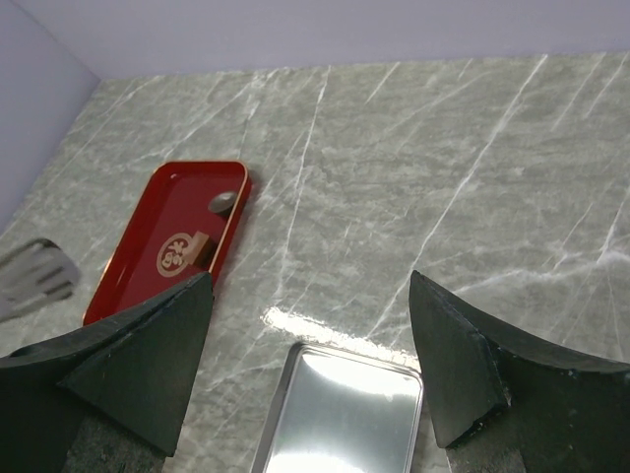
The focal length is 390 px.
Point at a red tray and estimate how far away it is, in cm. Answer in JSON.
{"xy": [147, 261], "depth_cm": 47.5}
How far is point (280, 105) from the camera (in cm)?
49.7
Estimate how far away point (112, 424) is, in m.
0.079
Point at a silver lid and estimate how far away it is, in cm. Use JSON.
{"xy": [345, 414], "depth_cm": 30.4}
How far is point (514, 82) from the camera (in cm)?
36.9
